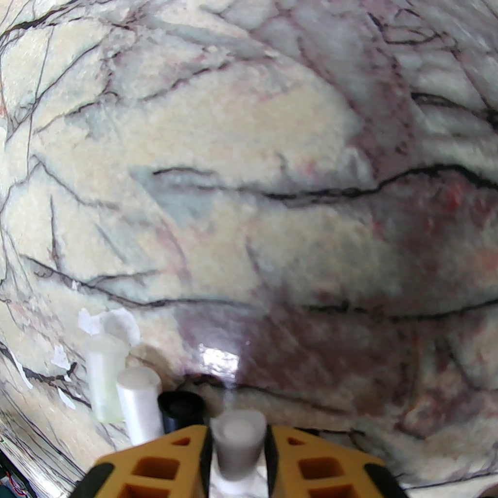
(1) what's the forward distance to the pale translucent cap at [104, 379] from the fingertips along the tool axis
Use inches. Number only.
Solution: 0.8
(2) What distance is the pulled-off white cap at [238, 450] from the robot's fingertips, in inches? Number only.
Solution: 0.5
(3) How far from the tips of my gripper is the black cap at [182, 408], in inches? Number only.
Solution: 0.8
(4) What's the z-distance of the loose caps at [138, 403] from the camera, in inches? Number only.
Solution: 3.9
